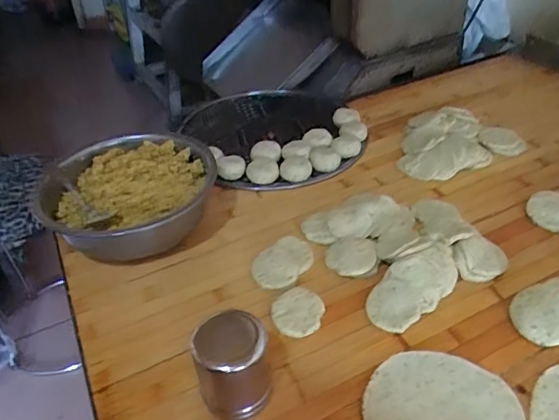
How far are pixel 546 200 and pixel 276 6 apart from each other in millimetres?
856

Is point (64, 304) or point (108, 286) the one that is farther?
point (64, 304)

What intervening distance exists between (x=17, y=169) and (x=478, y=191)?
3.436 feet

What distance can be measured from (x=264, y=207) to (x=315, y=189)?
8.3 cm

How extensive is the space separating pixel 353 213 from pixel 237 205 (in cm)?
16.8

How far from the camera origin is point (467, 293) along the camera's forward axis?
54.8 cm

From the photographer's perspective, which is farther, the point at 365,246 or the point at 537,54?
the point at 537,54

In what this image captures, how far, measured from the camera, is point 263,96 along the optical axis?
3.164ft

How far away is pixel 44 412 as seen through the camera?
116.3cm

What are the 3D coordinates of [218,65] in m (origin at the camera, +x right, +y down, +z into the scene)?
(-0.158, -0.375, 1.279)

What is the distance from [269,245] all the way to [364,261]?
0.392 feet

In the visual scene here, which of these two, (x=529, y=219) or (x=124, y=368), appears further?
(x=529, y=219)

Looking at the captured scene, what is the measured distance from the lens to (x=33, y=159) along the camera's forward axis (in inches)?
48.12

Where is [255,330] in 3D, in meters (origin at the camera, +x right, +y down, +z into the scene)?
(-0.021, 0.106, 0.432)

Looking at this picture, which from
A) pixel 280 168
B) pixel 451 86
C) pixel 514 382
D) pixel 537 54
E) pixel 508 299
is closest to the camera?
pixel 514 382

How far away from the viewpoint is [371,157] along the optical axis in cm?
78.4

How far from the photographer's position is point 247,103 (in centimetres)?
97.3

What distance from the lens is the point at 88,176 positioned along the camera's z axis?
0.69m

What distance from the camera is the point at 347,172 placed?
2.481 feet

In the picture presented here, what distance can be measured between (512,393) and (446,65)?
0.76m

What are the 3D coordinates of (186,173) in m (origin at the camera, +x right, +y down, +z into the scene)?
(-0.129, -0.051, 0.678)

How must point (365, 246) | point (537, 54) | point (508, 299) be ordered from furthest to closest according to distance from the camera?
point (537, 54) > point (365, 246) > point (508, 299)

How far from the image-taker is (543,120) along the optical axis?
0.82 meters
